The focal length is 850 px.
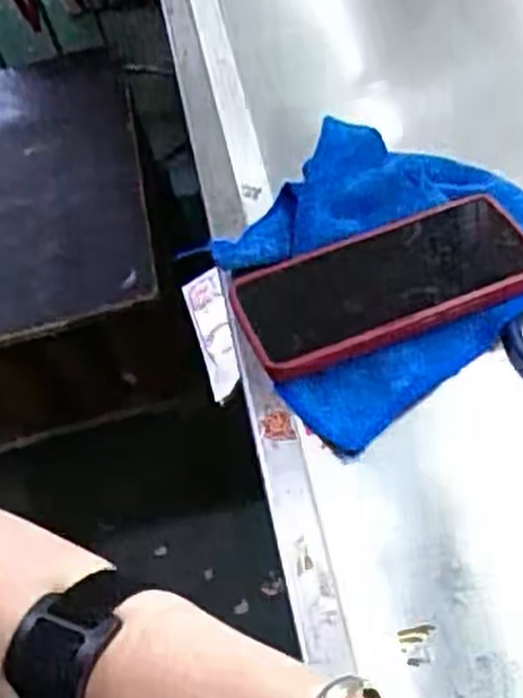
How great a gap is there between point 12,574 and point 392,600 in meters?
0.164

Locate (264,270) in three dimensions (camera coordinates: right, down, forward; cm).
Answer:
(0.4, -4.2, 51.1)

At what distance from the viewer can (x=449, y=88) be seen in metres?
1.374

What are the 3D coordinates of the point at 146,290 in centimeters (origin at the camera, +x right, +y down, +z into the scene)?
(-13.8, -6.5, 110.7)

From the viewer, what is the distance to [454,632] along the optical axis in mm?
362

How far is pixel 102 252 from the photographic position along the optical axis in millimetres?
1141

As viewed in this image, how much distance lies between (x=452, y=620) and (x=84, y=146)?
3.553 ft

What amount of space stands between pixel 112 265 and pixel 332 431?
2.405ft

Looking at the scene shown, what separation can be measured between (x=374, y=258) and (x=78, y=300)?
69.8cm

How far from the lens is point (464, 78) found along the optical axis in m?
1.345

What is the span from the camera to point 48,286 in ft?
3.770

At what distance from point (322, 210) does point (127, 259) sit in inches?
24.63

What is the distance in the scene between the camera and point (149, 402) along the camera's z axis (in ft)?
3.975

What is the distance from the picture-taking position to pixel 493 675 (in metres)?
0.347

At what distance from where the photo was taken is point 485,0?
118.9 cm

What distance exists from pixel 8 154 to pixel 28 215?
6.40 inches

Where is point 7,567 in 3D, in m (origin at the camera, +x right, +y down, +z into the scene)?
(-0.095, 0.083, 0.326)

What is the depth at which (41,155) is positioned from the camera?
133.6 centimetres
